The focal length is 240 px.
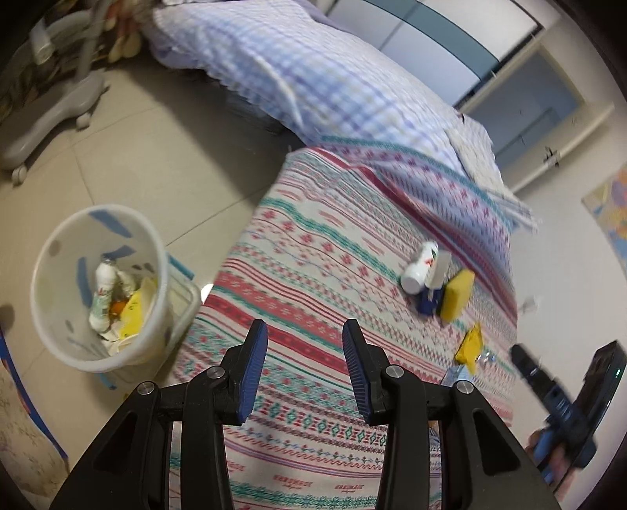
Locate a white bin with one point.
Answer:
(58, 313)

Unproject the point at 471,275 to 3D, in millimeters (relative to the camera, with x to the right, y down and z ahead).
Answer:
(277, 18, 337)

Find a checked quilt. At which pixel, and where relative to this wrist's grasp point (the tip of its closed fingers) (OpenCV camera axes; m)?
(313, 79), offset (0.015, -0.446, 0.288)

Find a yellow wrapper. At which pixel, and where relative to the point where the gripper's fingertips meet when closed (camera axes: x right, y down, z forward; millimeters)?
(470, 344), offset (291, 108, 210)

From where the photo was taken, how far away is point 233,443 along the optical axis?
16.4 centimetres

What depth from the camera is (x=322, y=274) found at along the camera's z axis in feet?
0.912

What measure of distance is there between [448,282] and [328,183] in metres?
0.242

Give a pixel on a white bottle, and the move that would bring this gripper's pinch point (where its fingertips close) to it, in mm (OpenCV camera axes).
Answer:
[419, 266], offset (162, -32, 187)

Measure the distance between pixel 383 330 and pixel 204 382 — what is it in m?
0.254

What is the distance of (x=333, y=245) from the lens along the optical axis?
30.3cm

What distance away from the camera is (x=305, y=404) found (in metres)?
0.207

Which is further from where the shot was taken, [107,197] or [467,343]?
[107,197]

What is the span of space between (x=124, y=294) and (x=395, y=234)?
440mm

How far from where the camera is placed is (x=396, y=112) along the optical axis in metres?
0.411

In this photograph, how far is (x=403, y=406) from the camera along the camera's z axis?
59mm

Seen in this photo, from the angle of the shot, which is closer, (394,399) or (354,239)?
(394,399)

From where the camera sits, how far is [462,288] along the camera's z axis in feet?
1.018

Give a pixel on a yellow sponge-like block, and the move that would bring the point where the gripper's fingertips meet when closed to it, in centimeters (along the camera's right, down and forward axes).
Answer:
(456, 294), offset (22.4, 1.1, 17.9)

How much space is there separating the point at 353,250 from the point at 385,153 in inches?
8.86

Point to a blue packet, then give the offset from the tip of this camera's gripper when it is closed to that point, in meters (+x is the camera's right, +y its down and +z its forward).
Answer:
(426,303), offset (0.169, 0.019, 0.176)

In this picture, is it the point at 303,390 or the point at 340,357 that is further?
the point at 340,357

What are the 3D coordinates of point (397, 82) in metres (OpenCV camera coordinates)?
(0.284, -0.571, 0.558)

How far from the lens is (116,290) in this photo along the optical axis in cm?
27.5
